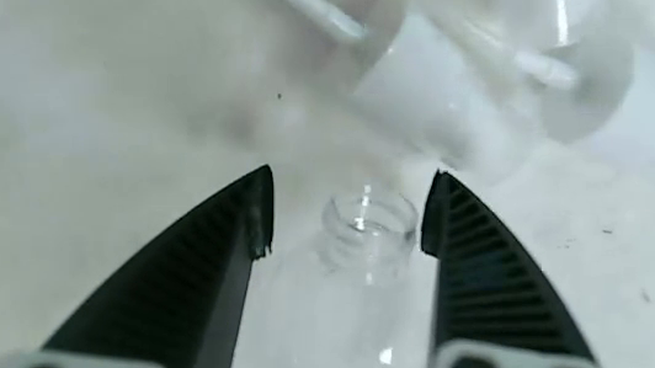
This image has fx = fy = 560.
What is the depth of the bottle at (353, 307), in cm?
16.3
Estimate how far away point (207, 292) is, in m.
0.10
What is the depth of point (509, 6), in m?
0.11
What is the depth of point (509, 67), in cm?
11.6
